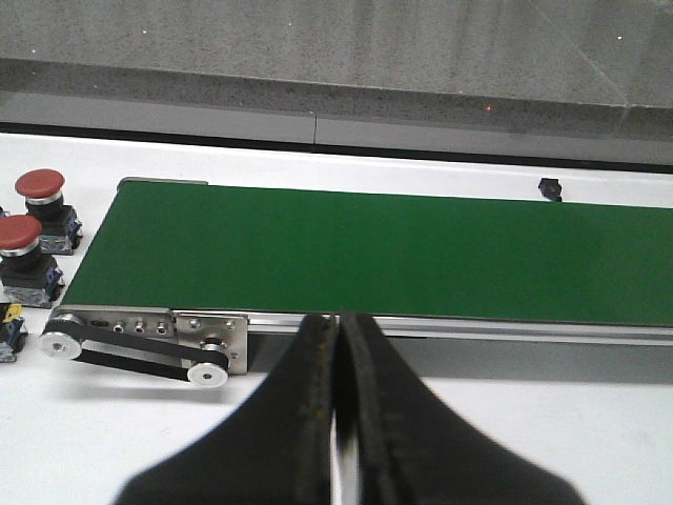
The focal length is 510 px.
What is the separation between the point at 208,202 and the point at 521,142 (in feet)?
1.333

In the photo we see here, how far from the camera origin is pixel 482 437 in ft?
0.230

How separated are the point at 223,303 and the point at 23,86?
16.84 inches

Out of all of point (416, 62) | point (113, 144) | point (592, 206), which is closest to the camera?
point (592, 206)

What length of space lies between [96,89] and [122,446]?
42.2cm

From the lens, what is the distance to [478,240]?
441 millimetres

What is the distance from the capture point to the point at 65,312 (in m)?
0.346

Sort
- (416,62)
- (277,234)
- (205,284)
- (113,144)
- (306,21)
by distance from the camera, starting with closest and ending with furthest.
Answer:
(205,284)
(277,234)
(113,144)
(416,62)
(306,21)

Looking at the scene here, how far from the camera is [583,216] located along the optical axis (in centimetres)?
47.9

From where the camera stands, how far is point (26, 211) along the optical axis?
1.718 ft

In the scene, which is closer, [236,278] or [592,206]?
[236,278]

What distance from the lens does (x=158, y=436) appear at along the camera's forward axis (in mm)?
358

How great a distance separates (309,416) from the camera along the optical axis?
0.243ft

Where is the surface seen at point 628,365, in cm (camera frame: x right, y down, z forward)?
(24.6, 11.5, 43.9)

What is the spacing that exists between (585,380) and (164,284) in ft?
1.120

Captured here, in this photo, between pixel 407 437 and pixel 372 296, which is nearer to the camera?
pixel 407 437

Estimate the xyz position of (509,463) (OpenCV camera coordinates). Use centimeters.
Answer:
(2.1, 2.8, 6.3)

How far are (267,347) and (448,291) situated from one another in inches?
6.01

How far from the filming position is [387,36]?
742 mm

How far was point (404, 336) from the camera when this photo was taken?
0.383 m

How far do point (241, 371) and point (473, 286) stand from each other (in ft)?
0.626

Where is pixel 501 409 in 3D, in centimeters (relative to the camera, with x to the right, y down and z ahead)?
(12.5, 13.8, 39.8)

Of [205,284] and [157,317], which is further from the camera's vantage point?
[205,284]
